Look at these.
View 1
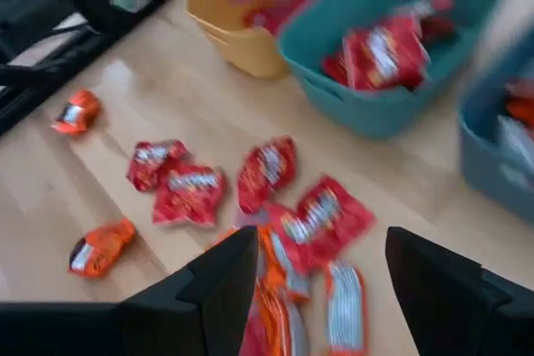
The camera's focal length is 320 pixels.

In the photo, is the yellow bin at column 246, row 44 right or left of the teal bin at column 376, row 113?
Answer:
left
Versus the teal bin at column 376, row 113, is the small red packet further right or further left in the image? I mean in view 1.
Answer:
left
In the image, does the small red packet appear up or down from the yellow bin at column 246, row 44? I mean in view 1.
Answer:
down
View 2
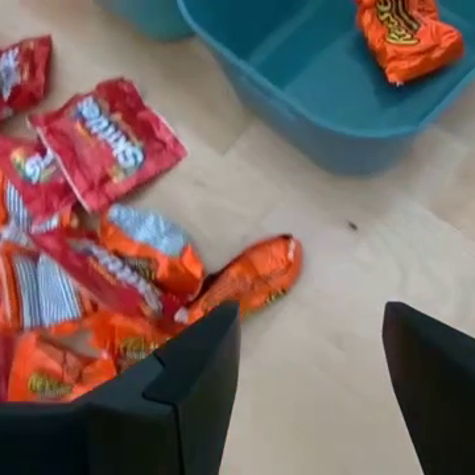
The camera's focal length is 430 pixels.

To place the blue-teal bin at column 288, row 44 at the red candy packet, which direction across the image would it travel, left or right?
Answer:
left
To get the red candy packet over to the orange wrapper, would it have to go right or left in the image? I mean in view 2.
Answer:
right
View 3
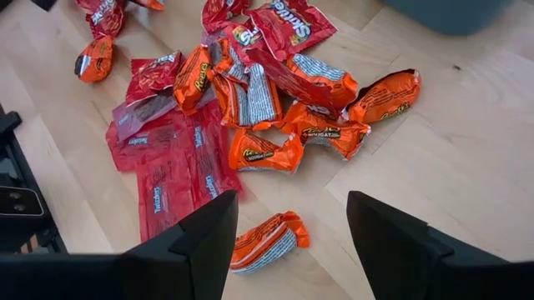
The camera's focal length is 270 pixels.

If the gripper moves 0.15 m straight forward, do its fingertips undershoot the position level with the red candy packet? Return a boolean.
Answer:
true
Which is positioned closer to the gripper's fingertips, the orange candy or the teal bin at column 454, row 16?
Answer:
the teal bin
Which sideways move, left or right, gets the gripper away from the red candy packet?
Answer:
left
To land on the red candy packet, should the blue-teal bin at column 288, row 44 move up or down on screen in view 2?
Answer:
down
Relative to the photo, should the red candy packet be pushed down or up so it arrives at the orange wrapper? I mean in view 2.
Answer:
down
